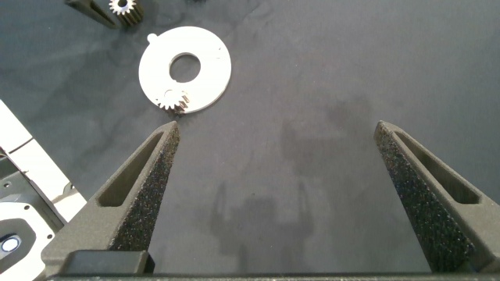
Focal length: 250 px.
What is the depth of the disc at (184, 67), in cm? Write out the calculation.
Real span: about 13.7 cm
Edges: (142, 56), (228, 80)
Span in pixels = sqrt((228 - 142)^2 + (80 - 56)^2) = 89 px
Depth = focal length * real span / span in pixels = 250 * 13.7 / 89 = 38.5 cm
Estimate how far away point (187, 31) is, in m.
0.386
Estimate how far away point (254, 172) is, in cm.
34.8
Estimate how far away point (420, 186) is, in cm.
8.8
